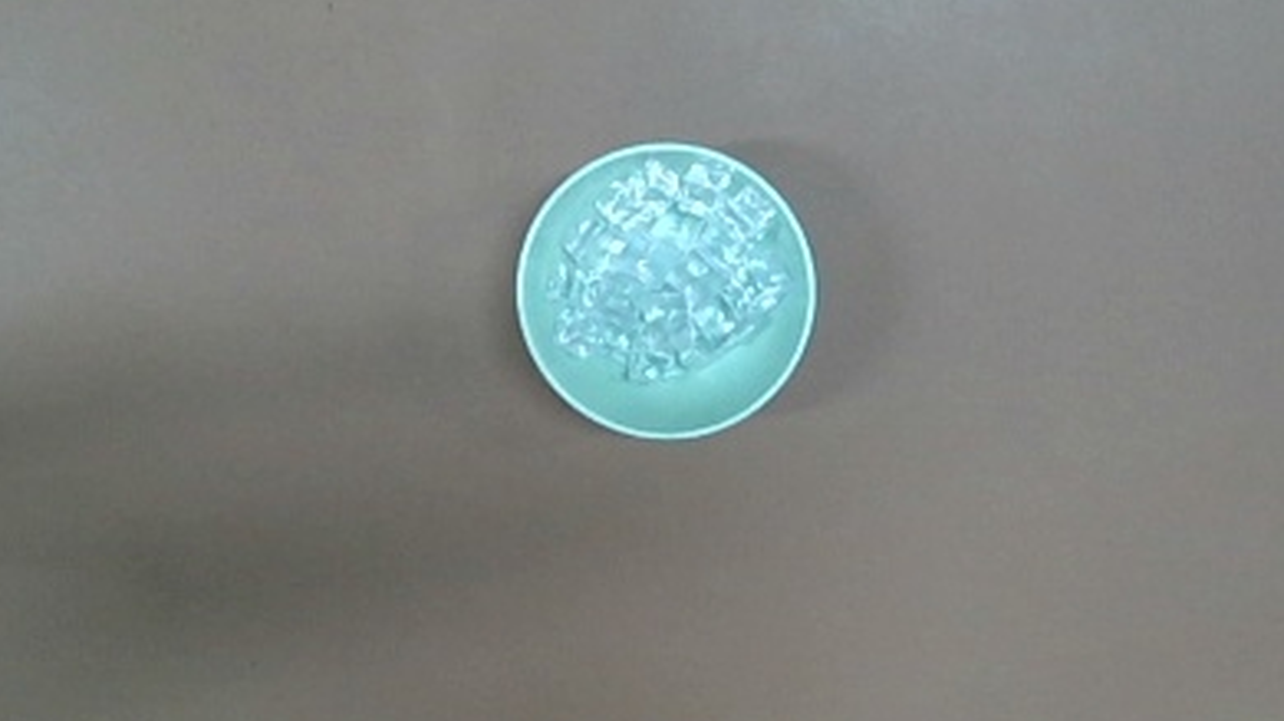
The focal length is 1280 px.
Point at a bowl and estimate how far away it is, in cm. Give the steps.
Location: (564, 363)
Edges: (515, 291), (818, 291)
Size in the image = 818 − 515 = 303 px
Physical size ≈ 13.8 cm
Depth = focal length × physical size / size in the image = 1280 × 13.8 / 303 = 58.3 cm
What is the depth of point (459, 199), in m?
0.62
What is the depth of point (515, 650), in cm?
66.5
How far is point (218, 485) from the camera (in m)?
0.65
